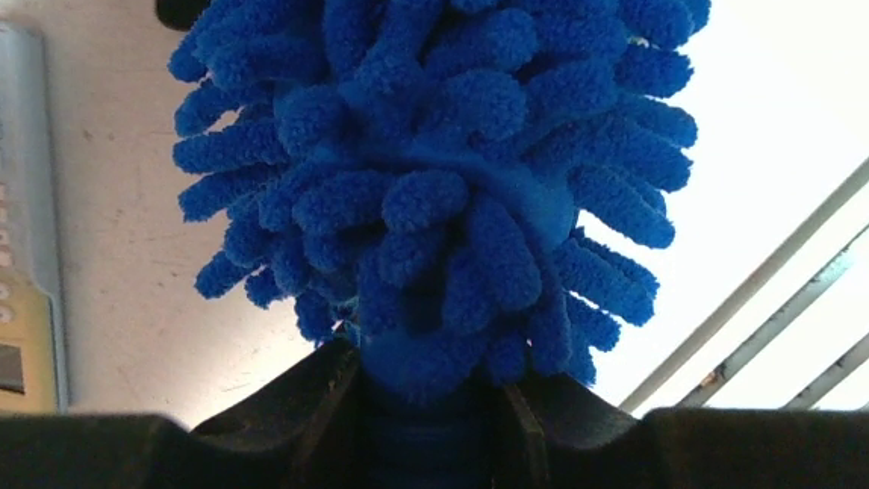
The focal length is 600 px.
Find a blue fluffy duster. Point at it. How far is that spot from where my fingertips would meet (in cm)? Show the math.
Where the fingertips would meet: pixel (426, 314), depth ≈ 14.9 cm
Blue fluffy duster: pixel (444, 61), depth ≈ 9.3 cm
Forward = object depth − fingertip depth = 9.3 − 14.9 = -5.6 cm
Right of the fingertips ≈ 0.3 cm
Down from the fingertips ≈ -4.6 cm
Distance = √(forward² + right² + down²) = √((-5.6)² + 0.3² + (-4.6)²) = 7.3 cm
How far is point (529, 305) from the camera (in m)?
0.093
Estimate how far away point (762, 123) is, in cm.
18.8
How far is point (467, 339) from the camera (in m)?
0.100
